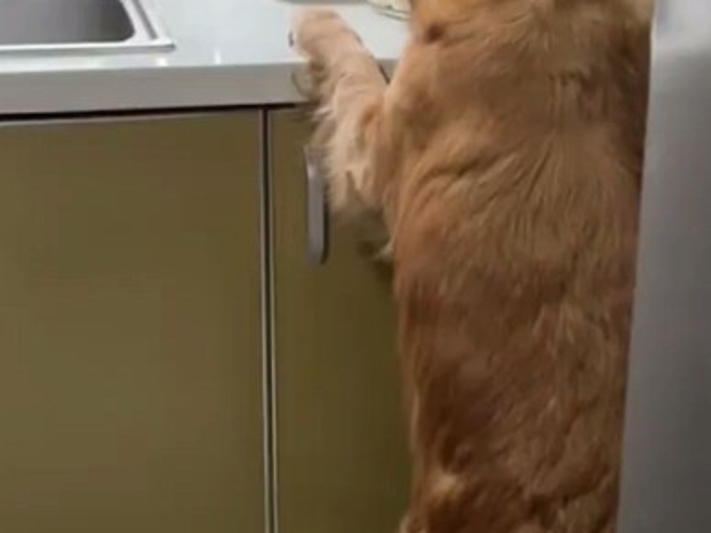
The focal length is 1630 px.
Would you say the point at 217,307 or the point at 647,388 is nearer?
the point at 647,388

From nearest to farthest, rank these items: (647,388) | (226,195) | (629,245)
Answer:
1. (647,388)
2. (629,245)
3. (226,195)

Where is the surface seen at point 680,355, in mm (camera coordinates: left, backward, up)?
(-249, -1248, -68)

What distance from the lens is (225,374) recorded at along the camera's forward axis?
2030mm

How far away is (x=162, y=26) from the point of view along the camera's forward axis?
2.01 meters

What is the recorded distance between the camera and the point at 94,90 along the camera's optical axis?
183 cm

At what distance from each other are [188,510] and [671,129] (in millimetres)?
1061

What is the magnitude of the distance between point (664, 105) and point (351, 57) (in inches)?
26.8

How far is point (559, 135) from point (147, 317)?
0.59 meters

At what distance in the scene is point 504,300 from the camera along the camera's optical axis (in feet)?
5.40

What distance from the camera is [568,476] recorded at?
162cm

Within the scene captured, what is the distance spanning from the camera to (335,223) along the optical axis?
197 centimetres

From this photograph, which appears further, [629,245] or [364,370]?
[364,370]

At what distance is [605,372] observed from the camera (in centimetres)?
162

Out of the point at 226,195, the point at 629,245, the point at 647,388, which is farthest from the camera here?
the point at 226,195

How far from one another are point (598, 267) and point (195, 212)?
53 centimetres

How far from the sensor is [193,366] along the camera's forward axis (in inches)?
79.4

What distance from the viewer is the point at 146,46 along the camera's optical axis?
1902 mm

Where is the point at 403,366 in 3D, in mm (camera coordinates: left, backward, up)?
(-53, -1799, -110)

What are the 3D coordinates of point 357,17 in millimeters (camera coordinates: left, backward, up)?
(-2, -2085, 318)

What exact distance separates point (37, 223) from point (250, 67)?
31 cm

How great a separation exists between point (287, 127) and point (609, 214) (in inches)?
17.6

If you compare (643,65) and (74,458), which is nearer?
(643,65)
